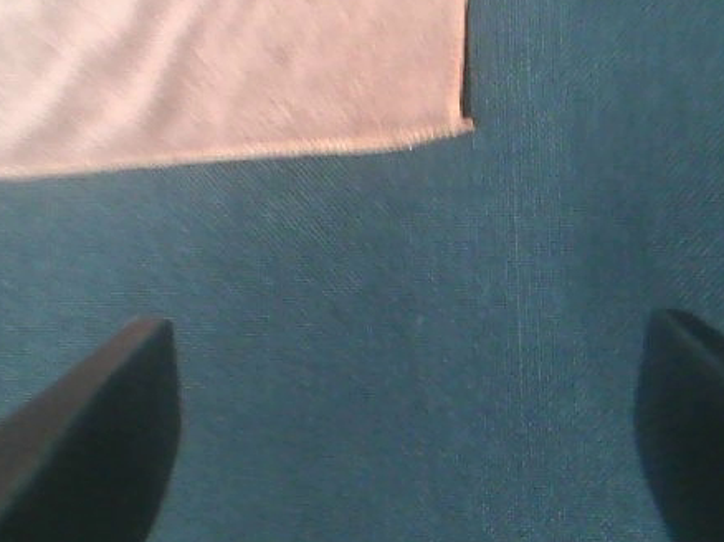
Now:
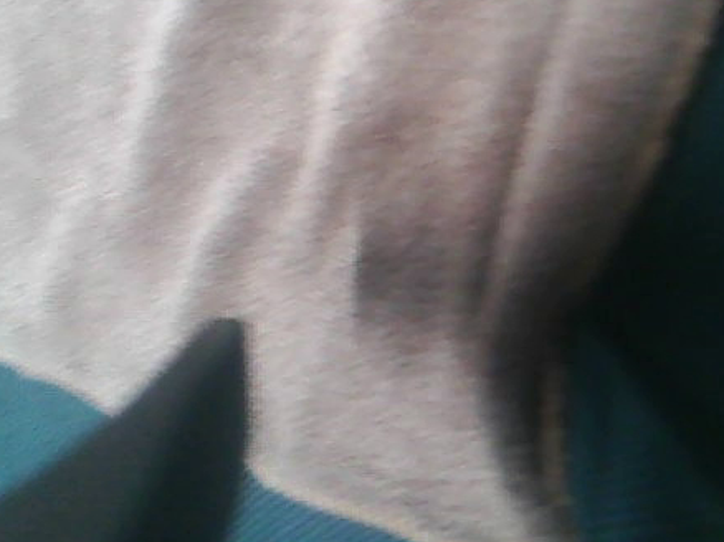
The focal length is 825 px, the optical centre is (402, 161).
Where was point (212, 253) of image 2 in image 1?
[174, 42]
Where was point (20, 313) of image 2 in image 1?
[21, 133]
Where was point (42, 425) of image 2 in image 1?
[25, 217]
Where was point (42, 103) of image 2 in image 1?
out of view
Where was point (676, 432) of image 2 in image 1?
on the gripper
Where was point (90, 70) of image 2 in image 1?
out of view
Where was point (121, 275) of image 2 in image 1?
[109, 77]
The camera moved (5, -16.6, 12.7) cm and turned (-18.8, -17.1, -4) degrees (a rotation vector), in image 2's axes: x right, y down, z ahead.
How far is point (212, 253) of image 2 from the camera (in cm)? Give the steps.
Match in image 1: (174, 42)
Lens distortion: small
Without the rotation = (174, 42) rotated by (18.8, 17.1, 4) degrees = (436, -259)
Shift in y = -259 - 253 = -512 px
Pixels from centre = -259 - 161 = -420 px
Depth = (focal length * move down - pixels from centre * move ahead) / shift = (825 * (-16.6) - (-420) * 12.7) / (-512) = (-13695 - (-5334)) / (-512) = -8361 / (-512) = 16.3 cm
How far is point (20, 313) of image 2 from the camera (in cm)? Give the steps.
Match in image 1: (21, 133)
Lens distortion: small
Without the rotation = (21, 133) rotated by (18.8, 17.1, 4) degrees = (289, -156)
Shift in y = -156 - 313 = -469 px
Pixels from centre = -156 - 161 = -317 px
Depth = (focal length * move down - pixels from centre * move ahead) / shift = (825 * (-16.6) - (-317) * 12.7) / (-469) = (-13695 - (-4025.9)) / (-469) = -9669.1 / (-469) = 20.6 cm
